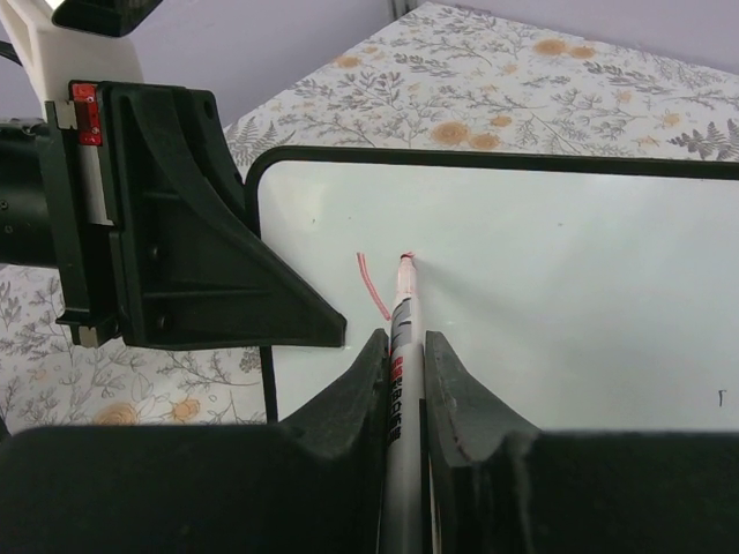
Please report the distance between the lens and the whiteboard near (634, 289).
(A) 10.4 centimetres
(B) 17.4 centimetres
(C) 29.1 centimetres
B
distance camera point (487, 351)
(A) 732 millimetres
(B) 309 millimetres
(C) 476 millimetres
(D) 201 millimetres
D
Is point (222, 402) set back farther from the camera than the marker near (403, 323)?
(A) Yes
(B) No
A
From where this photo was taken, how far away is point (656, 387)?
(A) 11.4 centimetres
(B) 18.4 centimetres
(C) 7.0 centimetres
B
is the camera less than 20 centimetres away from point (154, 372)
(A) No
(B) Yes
A
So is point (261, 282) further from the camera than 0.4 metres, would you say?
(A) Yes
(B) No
B
